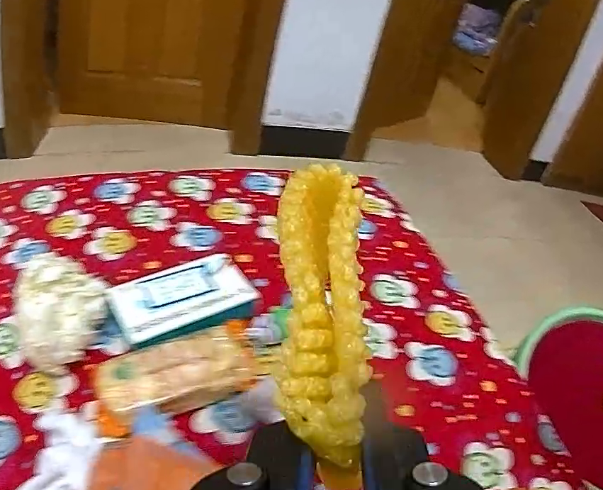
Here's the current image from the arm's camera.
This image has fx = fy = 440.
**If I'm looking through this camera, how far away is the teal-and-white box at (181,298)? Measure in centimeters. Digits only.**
26.9

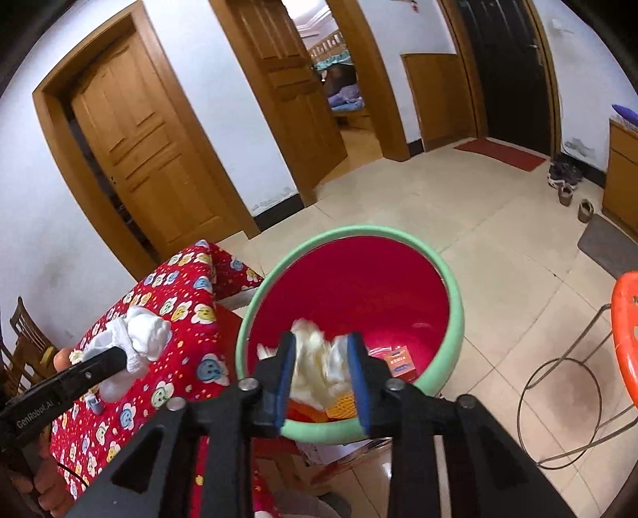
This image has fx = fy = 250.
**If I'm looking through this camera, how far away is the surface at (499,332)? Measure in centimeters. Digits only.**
61.3

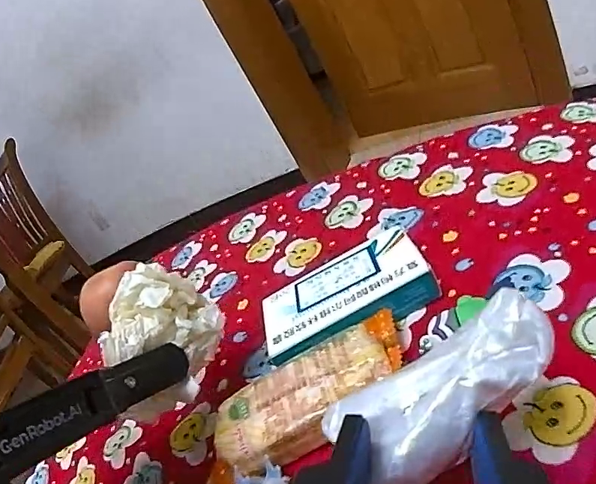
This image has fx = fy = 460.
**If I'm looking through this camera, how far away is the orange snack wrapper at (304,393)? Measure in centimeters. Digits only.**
18.7

